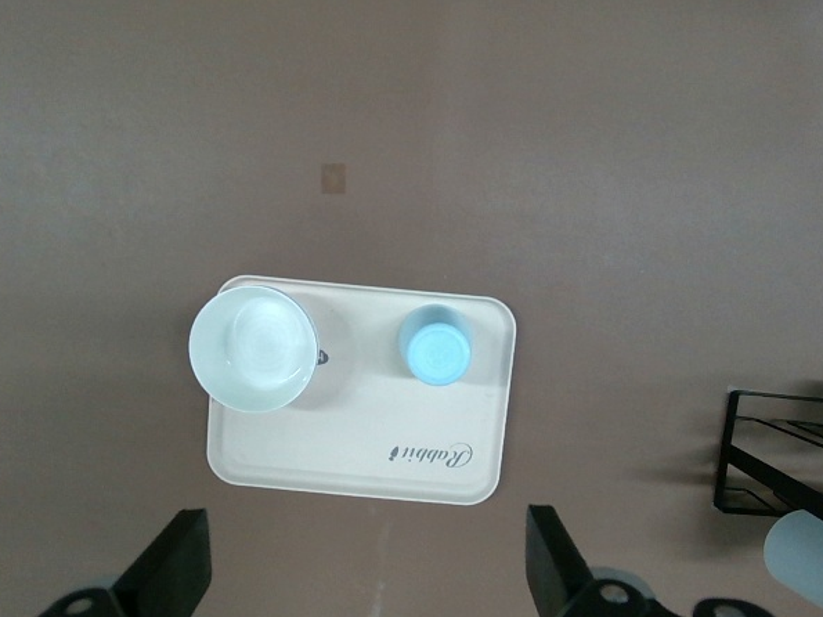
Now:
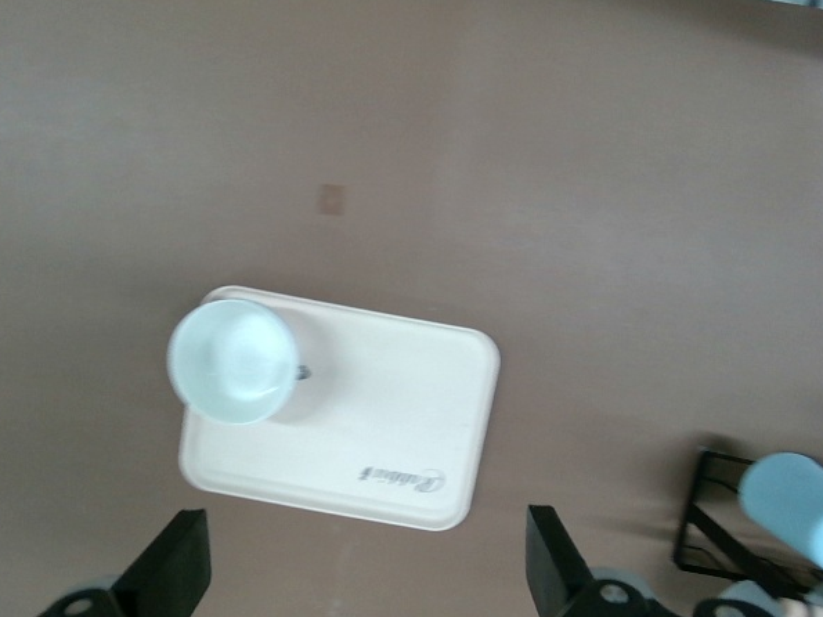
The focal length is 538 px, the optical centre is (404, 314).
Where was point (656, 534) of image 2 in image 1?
[694, 480]
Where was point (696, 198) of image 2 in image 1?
[696, 137]
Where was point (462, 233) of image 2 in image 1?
[466, 198]
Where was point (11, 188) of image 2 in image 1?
[11, 203]
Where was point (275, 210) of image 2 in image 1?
[277, 196]
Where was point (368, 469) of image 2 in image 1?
[396, 449]
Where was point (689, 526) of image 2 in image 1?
[728, 467]
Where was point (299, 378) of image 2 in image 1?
[318, 362]
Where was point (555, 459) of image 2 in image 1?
[584, 416]
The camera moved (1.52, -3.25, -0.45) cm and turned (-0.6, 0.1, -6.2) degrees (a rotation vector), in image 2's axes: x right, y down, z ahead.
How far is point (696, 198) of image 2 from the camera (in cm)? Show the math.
Same point in image 1: (696, 137)
Lens distortion: small
Corrected for the turn = (696, 137) rotated by (0.6, -0.1, 6.2) degrees = (713, 164)
Disparity in y = 164 - 198 = -34 px
Pixels from centre = 164 - 314 = -150 px
Depth = (focal length * move down - pixels from centre * move ahead) / disparity = (538 * (-3.25) - (-150) * (-0.45)) / (-34) = (-1748.5 - 67.5) / (-34) = -1816 / (-34) = 53.4 cm
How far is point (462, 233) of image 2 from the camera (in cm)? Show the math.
Same point in image 1: (466, 198)
Lens distortion: small
Corrected for the turn = (466, 198) rotated by (0.6, -0.1, 6.2) degrees = (478, 199)
Disparity in y = 199 - 233 = -34 px
Pixels from centre = 199 - 314 = -115 px
Depth = (focal length * move down - pixels from centre * move ahead) / disparity = (538 * (-3.25) - (-115) * (-0.45)) / (-34) = (-1748.5 - 51.75) / (-34) = -1800.25 / (-34) = 52.9 cm
